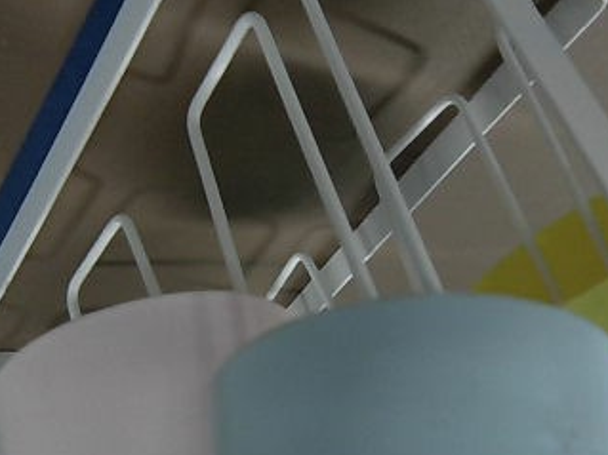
Operator: Along the viewing direction, how far away is the spot at pixel column 281, row 433, in cm? Tell me briefly.
Robot: I'd say 11.7 centimeters.
Operator: For the spot at pixel column 477, row 197 and the spot at pixel column 551, row 80, whose distance to the camera is larger? Tell me briefly.
Robot: The spot at pixel column 477, row 197 is the more distant one.
Operator: The spot at pixel column 117, row 377 — depth, in cm? Tell me briefly.
Robot: The depth is 18.5 centimeters.
